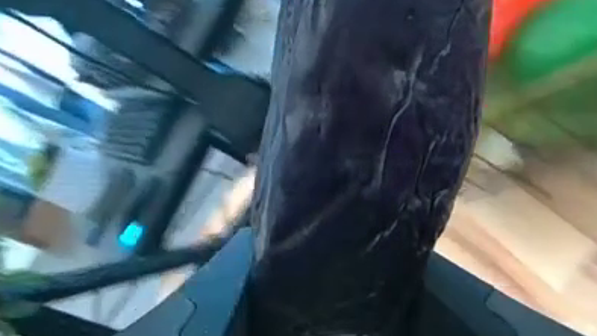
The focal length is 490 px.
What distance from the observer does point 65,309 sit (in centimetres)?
61.5

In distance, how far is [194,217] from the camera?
2.796 feet

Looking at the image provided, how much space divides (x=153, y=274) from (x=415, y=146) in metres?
0.583

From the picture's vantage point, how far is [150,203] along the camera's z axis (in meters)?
0.844

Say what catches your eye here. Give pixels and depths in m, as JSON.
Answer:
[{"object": "dark eggplant", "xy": [379, 114], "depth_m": 0.070}]

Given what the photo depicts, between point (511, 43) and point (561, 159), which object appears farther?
point (561, 159)

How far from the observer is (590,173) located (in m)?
0.368

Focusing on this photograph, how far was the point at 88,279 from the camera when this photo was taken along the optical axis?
0.582 m

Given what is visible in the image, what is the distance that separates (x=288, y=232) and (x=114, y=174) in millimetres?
1111

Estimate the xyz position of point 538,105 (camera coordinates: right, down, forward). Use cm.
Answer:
(15.4, -4.0, 32.0)

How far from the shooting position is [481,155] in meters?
0.398

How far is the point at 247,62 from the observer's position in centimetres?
93.2

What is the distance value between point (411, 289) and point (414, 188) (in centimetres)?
1.8

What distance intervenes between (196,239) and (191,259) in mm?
191

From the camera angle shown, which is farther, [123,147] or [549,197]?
[123,147]

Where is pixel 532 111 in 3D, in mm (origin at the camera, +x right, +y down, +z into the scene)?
(155, -38, 330)

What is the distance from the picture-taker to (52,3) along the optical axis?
45.5 cm

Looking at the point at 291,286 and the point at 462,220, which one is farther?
the point at 462,220
